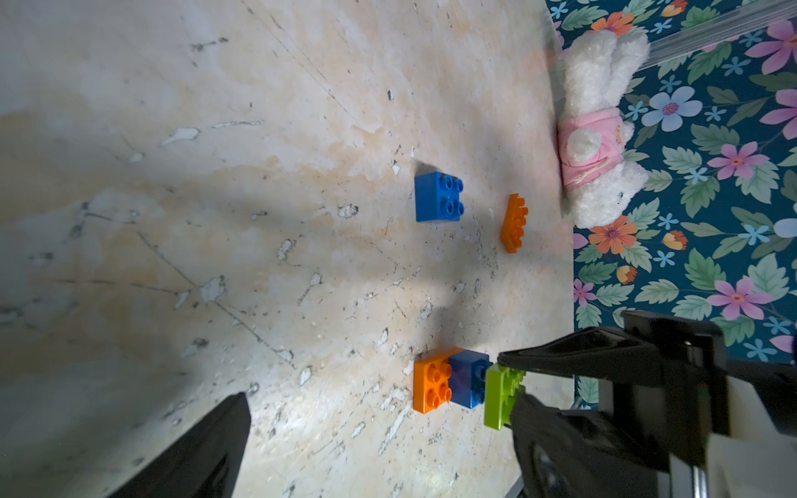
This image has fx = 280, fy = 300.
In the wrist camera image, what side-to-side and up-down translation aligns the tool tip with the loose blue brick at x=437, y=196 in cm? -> That's 3.7 centimetres right and 3.2 centimetres up.
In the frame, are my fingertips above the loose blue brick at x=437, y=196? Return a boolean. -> False.
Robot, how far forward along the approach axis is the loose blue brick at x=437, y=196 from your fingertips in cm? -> About 12.7 centimetres, forward only.
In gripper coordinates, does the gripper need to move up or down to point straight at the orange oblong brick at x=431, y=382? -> Go down.
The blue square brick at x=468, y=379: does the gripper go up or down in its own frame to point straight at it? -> It's down in the gripper's frame.
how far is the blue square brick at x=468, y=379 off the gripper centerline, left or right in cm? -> It comes to 6.0 centimetres right.
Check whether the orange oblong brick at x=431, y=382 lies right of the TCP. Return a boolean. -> true
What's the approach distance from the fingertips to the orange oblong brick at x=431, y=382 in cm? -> Still 7.3 centimetres.
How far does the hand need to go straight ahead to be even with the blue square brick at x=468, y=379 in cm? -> Estimated 7.6 centimetres.
